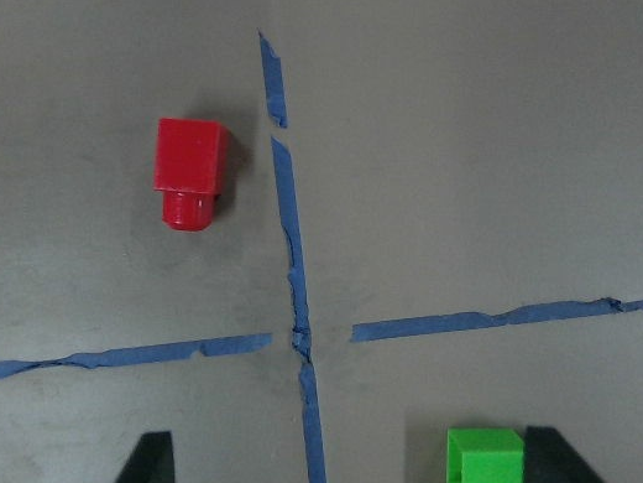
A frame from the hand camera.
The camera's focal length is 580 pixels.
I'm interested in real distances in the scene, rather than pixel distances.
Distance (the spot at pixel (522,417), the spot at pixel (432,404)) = 5.3 cm
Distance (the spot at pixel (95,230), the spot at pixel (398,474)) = 22.4 cm
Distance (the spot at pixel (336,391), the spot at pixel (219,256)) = 10.3 cm
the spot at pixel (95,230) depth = 32.3 cm
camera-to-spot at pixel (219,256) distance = 32.6 cm
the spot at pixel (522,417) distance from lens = 33.7 cm
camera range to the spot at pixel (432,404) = 33.5 cm
